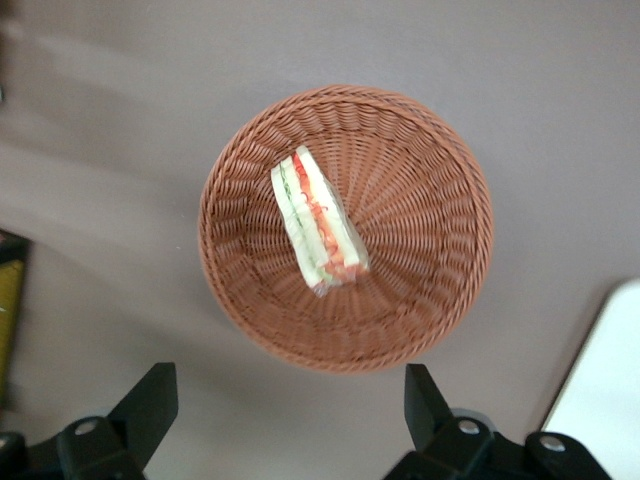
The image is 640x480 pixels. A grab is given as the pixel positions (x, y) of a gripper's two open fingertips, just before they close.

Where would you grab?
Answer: [[285, 248], [350, 213]]

